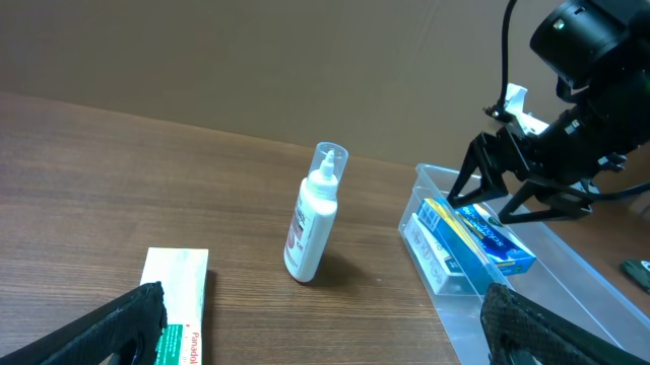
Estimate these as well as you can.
grip width for the small white bottle @ (317,204): 0.037 metres
depth of the small white bottle @ (317,204): 0.288 metres
